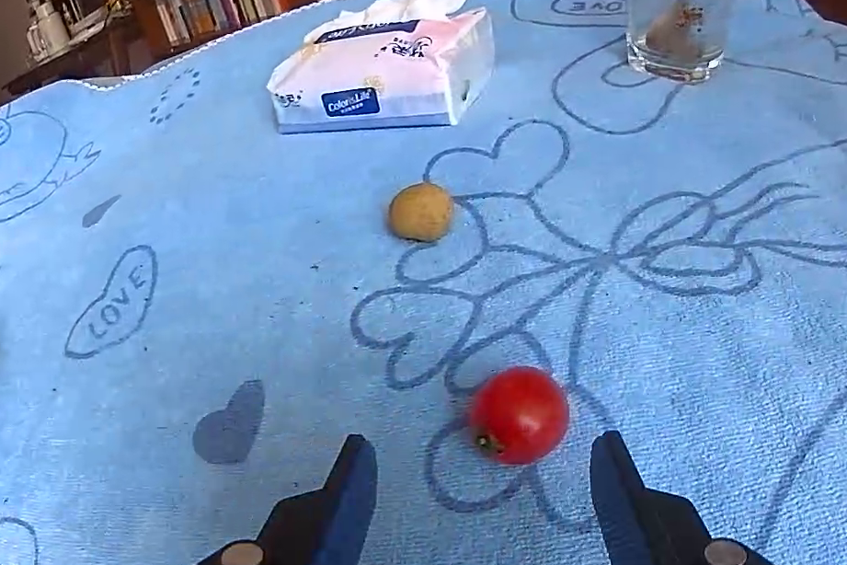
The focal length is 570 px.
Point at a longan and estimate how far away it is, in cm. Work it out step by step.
Position in the image: (420, 212)
Edges: (389, 206), (453, 217)
Apparent size = √((453 - 389)² + (217 - 206)²) = 65 px
Actual size ≈ 2.8 cm
Depth = focal length · actual size / apparent size = 570 · 2.8 / 65 = 24.6 cm
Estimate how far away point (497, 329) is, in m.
0.21
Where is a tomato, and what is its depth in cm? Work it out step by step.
Position in the image: (519, 414)
Edges: (473, 436), (566, 397)
Apparent size = √((566 - 473)² + (436 - 397)²) = 101 px
Actual size ≈ 2.9 cm
Depth = focal length · actual size / apparent size = 570 · 2.9 / 101 = 16.4 cm
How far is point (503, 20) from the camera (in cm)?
41.7
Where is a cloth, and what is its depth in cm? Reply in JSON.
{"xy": [765, 432], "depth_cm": 15.7}
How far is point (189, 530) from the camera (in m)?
0.17
